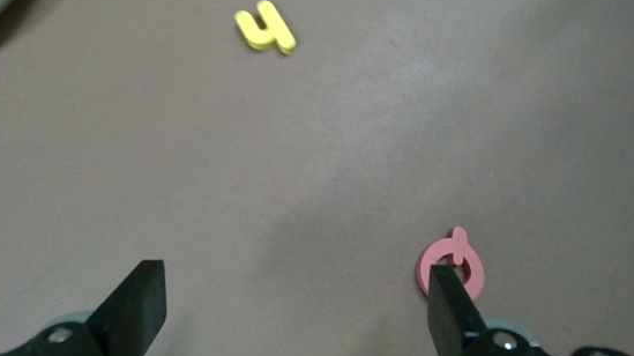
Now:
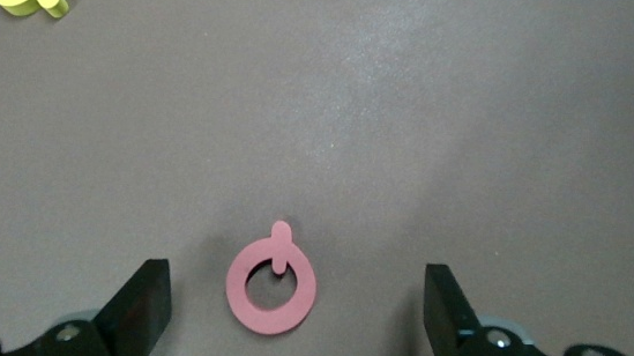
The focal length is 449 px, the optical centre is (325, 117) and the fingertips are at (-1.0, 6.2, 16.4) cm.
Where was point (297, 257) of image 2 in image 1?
[471, 254]
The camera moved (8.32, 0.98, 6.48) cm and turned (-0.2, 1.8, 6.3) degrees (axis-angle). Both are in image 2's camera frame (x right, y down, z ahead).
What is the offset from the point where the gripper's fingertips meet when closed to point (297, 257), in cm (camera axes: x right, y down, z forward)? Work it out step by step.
In image 1: (471, 254)
Lens distortion: small
Without the rotation = (471, 254) rotated by (0.2, -1.8, -6.3) degrees = (469, 235)
Parallax in x = 469 − 297 = 172 px
Pixels from centre = 469 − 325 = 144 px
Depth = (focal length × move right − pixels from centre × move ahead) / parallax = (449 × 8.32 − 144 × 6.48) / 172 = (3735.68 − 933.12) / 172 = 2802.56 / 172 = 16.3 cm
Right of the camera = (x − centre x) × depth / focal length = (297 − 325) × 16.3 / 449 = -1.0 cm
Down from the camera = (y − centre y) × depth / focal length = (257 − 117) × 16.3 / 449 = 5.1 cm
From the fingertips = (right, down, depth) − fingertips = (-1.0, 5.1, 16.3) − (-1.0, 6.2, 16.4) = (0.0, -1.1, -0.1) cm
Between the fingers? maybe
